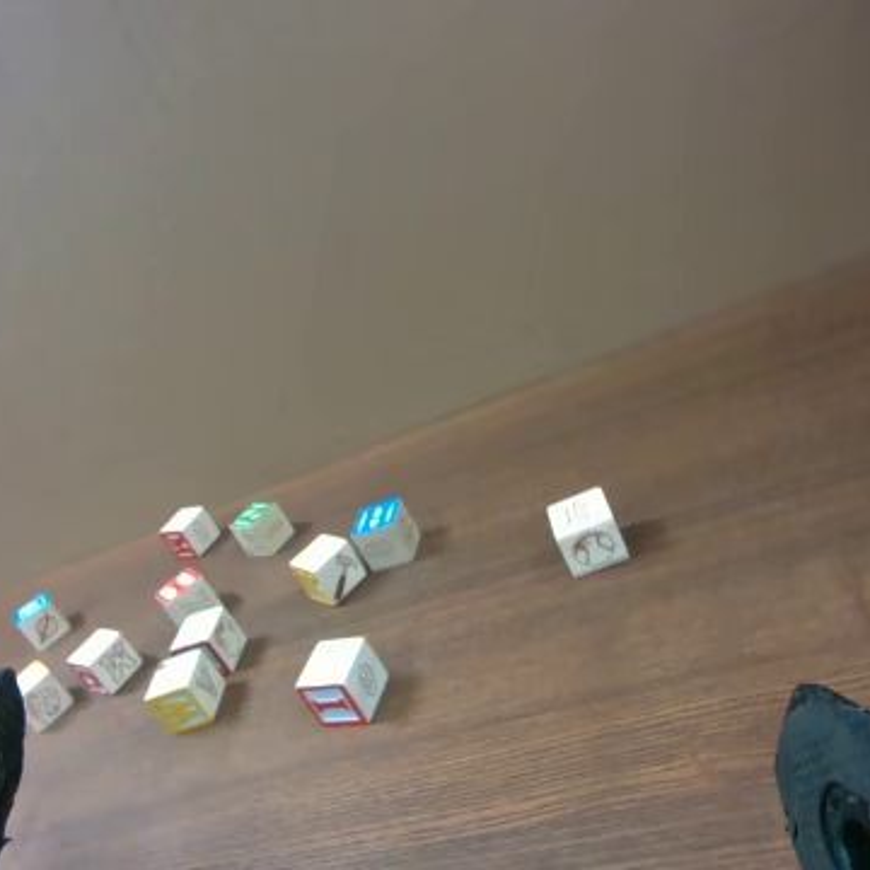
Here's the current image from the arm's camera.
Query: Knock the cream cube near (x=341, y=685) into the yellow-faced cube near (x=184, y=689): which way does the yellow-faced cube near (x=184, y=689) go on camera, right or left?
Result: Left
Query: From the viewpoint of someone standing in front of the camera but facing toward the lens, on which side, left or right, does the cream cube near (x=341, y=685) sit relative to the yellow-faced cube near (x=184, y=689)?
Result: Left
